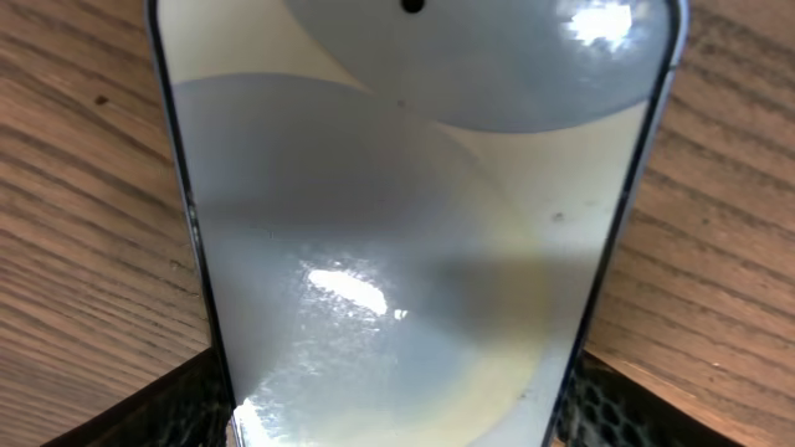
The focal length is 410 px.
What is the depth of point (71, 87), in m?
0.068
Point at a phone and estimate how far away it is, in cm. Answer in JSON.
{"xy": [413, 134], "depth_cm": 6.2}
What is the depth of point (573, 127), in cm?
6.2
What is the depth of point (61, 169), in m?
0.075
